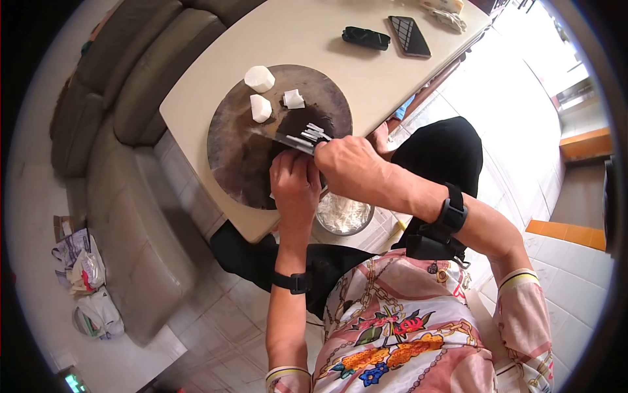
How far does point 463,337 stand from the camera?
0.451 ft

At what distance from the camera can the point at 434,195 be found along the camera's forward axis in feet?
0.65

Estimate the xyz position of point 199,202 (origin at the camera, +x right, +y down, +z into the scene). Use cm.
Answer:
(-66.3, -2.8, 105.1)

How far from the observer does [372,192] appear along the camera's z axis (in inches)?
8.49

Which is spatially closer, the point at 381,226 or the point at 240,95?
the point at 240,95

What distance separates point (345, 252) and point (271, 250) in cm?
17.8

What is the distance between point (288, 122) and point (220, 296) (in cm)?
107.2

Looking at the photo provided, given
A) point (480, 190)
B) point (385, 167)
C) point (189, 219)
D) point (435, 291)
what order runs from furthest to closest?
point (189, 219) > point (480, 190) > point (435, 291) > point (385, 167)

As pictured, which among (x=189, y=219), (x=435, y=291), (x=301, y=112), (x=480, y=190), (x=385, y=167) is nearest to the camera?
(x=385, y=167)

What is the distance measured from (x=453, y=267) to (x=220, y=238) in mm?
513

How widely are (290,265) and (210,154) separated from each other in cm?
29.4

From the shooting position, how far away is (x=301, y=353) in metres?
0.28

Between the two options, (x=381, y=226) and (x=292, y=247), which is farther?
(x=381, y=226)

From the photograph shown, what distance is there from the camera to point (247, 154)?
1.233ft

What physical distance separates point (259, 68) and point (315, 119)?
0.17 metres

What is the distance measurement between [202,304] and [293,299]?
3.644 feet

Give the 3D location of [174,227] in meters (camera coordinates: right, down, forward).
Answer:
(-0.685, 0.098, 0.822)

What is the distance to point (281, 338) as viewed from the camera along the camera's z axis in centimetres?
27.9

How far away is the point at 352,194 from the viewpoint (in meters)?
0.23

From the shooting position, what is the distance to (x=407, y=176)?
0.21 metres

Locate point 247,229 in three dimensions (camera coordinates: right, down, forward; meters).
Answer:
(-0.144, 0.050, 0.432)

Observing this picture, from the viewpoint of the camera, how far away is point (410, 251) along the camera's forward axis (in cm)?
22.3

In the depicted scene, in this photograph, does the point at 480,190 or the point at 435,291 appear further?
the point at 480,190
